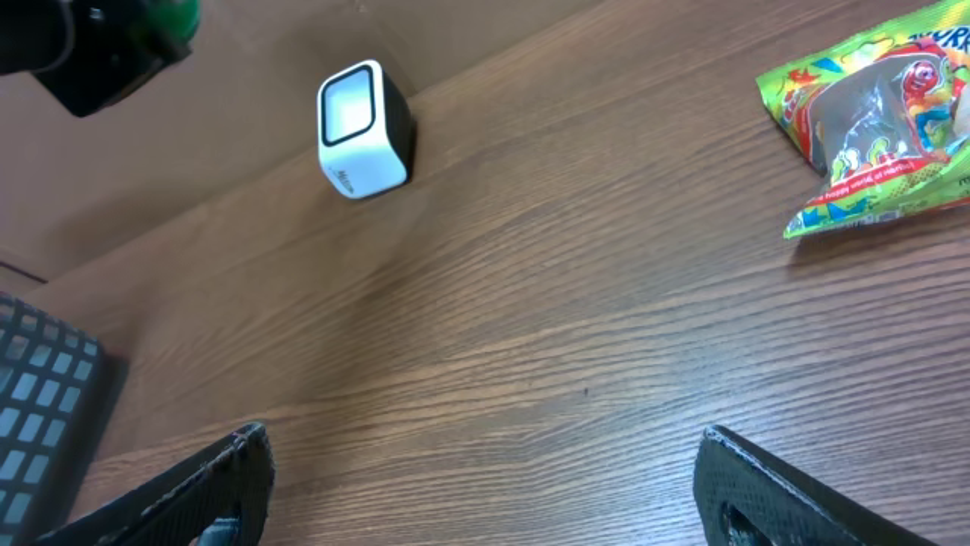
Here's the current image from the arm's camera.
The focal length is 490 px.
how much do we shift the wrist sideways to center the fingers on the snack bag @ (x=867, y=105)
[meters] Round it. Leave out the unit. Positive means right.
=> +0.22
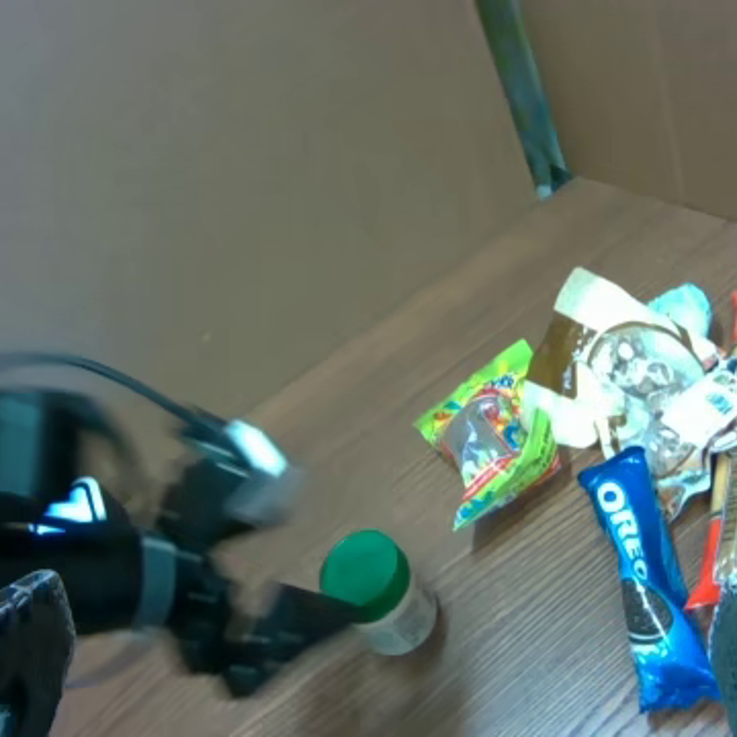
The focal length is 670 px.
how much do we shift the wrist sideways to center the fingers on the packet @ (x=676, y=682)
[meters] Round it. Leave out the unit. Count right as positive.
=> +0.17
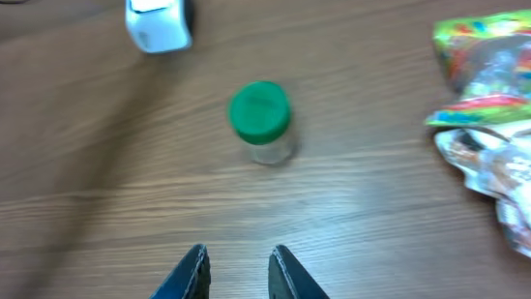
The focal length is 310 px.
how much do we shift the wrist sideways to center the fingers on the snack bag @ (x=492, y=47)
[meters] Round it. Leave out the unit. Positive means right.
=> +0.25
